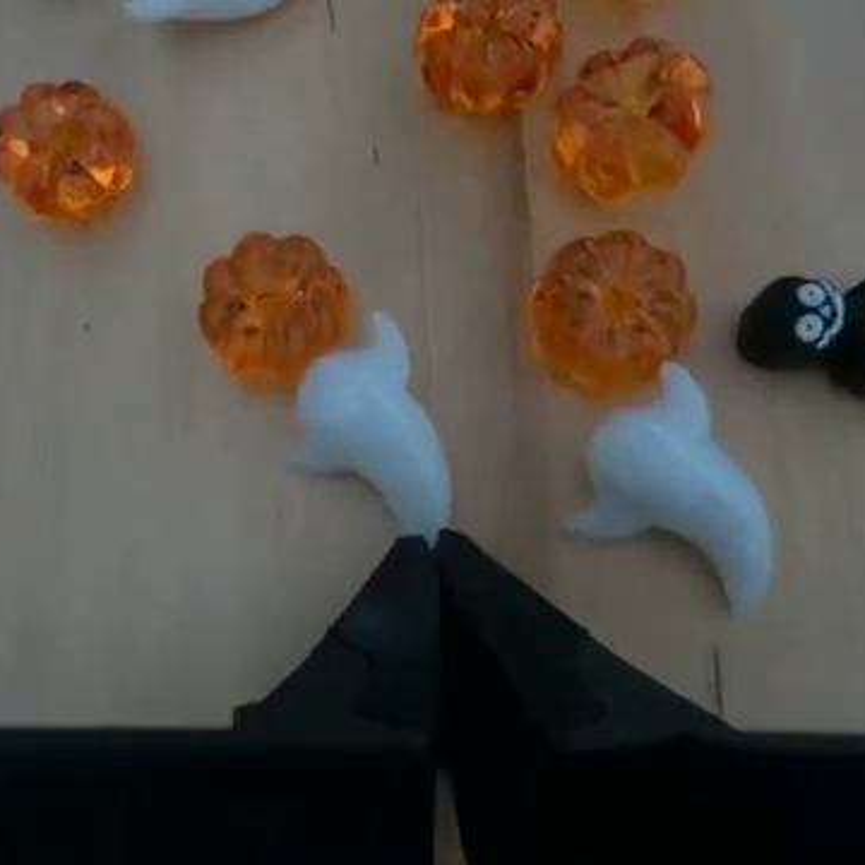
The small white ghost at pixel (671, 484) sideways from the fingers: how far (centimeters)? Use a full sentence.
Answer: The side offset from the fingertips to the small white ghost at pixel (671, 484) works out to 3.3 centimeters right.
